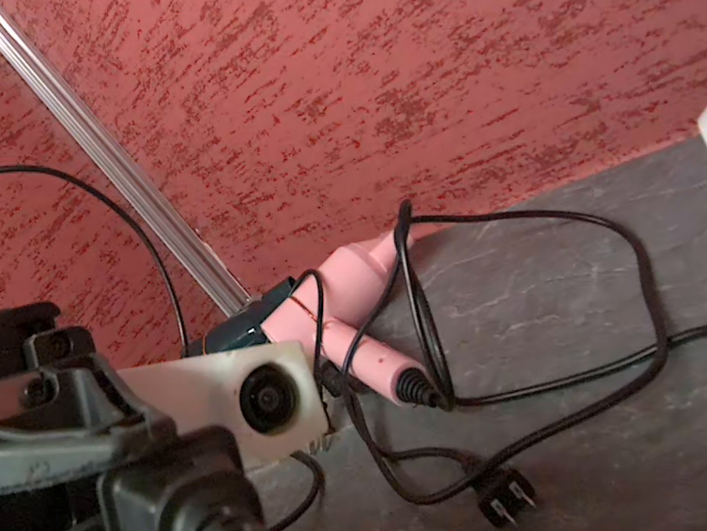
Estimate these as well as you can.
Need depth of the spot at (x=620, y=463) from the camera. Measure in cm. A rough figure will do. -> Approximately 37 cm.
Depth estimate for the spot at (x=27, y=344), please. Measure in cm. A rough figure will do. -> Approximately 17 cm.
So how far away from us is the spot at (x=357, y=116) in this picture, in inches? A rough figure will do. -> Approximately 27 in.
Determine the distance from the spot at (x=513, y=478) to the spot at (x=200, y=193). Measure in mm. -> Approximately 620 mm.
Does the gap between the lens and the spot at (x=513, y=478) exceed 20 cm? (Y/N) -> Y.
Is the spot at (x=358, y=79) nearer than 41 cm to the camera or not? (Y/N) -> N.
